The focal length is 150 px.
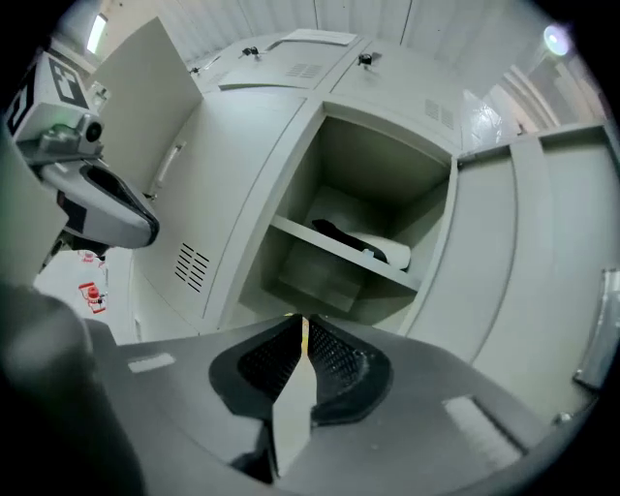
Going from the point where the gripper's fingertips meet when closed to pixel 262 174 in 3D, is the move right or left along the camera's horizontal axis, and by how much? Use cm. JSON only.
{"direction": "left", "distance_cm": 5.9}

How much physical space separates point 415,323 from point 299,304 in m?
0.35

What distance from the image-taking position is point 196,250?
0.20 meters

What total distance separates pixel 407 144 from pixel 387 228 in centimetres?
38.3

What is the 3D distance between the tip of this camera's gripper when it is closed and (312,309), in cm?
39.4

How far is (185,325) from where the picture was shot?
20.1 cm

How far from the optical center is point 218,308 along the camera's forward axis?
196 mm

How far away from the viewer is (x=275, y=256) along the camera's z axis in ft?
1.43

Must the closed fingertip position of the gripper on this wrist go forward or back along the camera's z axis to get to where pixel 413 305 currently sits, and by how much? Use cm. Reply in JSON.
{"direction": "forward", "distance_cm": 5.8}

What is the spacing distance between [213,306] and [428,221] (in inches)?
17.65

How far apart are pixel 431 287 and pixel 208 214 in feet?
1.12

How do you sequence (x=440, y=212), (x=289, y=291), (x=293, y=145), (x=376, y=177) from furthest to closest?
(x=289, y=291) → (x=376, y=177) → (x=440, y=212) → (x=293, y=145)

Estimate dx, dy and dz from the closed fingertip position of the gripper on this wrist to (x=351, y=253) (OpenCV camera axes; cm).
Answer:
(7.7, -3.9, 12.3)

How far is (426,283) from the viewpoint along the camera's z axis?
163 millimetres

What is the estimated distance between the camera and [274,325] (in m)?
0.09

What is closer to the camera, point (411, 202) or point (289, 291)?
point (411, 202)

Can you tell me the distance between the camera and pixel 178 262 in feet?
0.67

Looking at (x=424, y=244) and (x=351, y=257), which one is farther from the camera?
(x=424, y=244)

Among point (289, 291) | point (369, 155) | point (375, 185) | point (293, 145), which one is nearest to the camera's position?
point (293, 145)

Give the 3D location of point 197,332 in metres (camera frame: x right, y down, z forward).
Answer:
(-0.193, 0.155, 0.197)

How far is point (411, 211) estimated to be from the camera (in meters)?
0.37

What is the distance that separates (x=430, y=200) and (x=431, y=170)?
0.09m

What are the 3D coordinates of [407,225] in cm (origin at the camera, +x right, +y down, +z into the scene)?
(28.5, -5.5, 37.0)

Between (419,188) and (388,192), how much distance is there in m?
0.11

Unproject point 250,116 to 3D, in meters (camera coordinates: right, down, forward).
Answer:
(-0.102, -0.228, 0.202)

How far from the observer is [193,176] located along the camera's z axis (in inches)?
8.13

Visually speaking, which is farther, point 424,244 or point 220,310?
point 424,244
